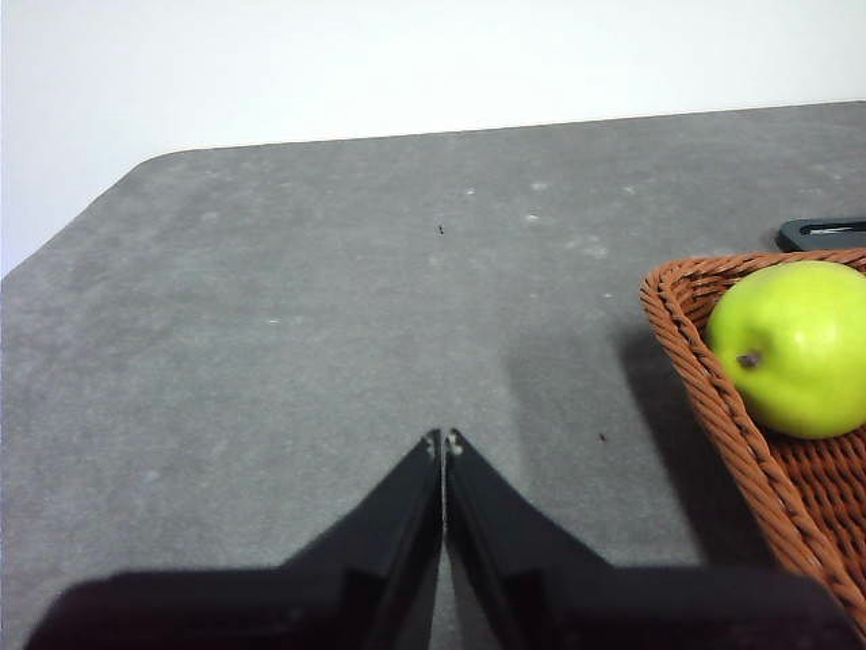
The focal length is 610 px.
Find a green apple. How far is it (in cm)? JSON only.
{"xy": [796, 345], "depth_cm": 23.1}
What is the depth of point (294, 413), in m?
0.325
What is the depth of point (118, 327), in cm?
41.1
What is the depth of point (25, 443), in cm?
31.9
